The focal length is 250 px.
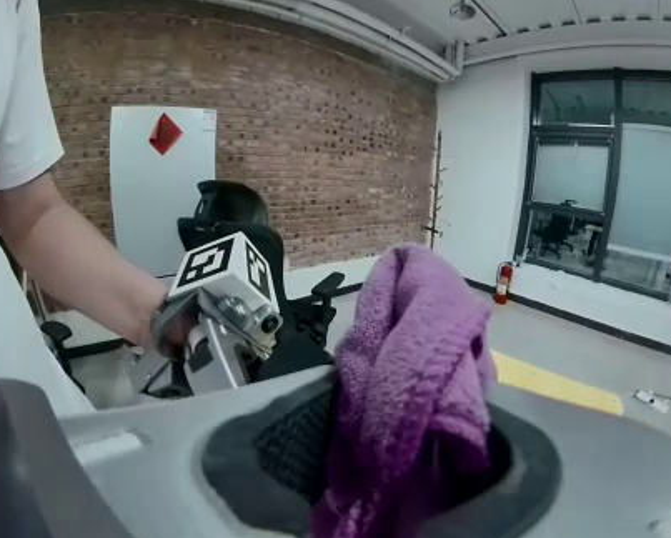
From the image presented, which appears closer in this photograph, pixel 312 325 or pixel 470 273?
pixel 312 325

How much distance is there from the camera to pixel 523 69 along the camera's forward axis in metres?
1.599

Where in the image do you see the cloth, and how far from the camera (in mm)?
[402, 410], 67 mm

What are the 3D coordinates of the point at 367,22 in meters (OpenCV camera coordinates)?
(0.154, -1.894, 1.448)

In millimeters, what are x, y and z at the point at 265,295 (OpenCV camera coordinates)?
(-67, 26, 246)

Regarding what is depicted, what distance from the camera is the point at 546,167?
186.9cm

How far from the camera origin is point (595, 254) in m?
1.607

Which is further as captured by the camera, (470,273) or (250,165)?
(470,273)

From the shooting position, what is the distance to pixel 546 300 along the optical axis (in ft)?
6.196

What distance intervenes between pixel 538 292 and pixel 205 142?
2.830 m

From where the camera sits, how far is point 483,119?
2088 millimetres

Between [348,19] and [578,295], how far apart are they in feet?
10.023

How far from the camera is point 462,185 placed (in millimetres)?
2467

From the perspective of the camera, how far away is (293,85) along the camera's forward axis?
1.716m

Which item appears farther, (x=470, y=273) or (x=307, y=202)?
(x=470, y=273)

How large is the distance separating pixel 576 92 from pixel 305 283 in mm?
3264

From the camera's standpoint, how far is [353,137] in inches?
83.26

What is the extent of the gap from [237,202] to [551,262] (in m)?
2.768
